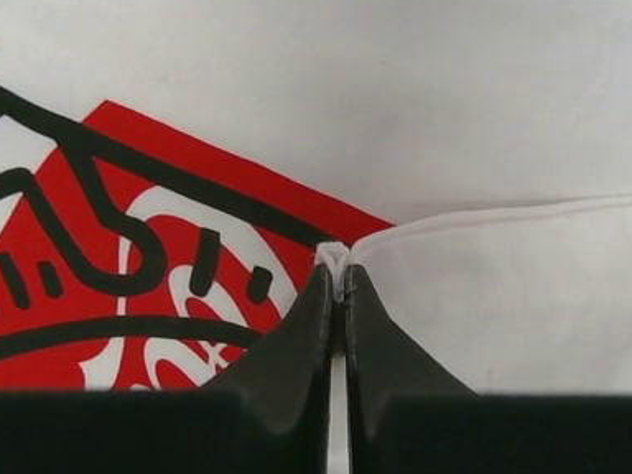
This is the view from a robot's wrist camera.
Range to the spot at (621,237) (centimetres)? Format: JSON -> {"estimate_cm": 16.5}
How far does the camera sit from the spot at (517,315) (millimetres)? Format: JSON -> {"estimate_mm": 176}
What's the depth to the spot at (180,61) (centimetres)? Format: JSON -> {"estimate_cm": 16.8}
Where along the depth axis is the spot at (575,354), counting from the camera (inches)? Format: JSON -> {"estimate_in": 7.0}
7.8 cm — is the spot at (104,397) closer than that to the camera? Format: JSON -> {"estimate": true}
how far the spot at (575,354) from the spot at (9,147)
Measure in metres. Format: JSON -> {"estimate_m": 0.169}
